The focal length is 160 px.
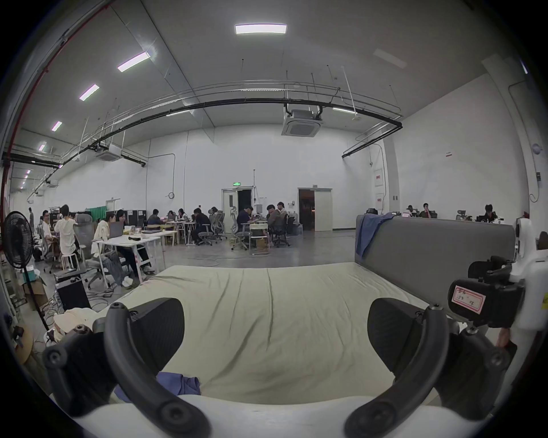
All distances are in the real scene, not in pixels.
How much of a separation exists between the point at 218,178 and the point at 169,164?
2940 millimetres

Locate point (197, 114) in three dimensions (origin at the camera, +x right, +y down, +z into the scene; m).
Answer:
(-2.973, -4.087, 5.035)

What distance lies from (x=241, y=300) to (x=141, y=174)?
979.5 cm

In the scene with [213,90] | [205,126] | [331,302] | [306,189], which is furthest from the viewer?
[306,189]

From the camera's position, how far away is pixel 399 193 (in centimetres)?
646.1

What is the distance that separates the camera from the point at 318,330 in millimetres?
644

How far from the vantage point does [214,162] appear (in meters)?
7.229

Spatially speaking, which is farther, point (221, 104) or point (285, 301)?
point (221, 104)

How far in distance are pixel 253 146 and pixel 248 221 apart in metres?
4.641

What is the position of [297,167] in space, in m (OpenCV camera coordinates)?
(1.127, -2.487, 7.507)

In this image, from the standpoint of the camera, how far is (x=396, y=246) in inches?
37.87

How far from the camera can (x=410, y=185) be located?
18.670 ft

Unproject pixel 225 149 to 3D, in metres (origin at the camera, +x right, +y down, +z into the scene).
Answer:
(-2.359, -3.430, 7.243)

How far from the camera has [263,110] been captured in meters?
5.974

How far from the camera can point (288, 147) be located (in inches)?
292.95

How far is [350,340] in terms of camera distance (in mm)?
534

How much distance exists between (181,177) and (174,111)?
180.85 inches

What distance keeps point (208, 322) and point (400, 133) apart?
9663 mm

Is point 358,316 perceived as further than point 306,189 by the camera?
No

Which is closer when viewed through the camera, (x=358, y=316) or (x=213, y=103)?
(x=358, y=316)

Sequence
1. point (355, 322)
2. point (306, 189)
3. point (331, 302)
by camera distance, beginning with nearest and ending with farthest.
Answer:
1. point (355, 322)
2. point (331, 302)
3. point (306, 189)

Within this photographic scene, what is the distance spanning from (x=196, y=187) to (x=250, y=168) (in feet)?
9.041

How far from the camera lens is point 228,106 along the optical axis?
217.37 inches
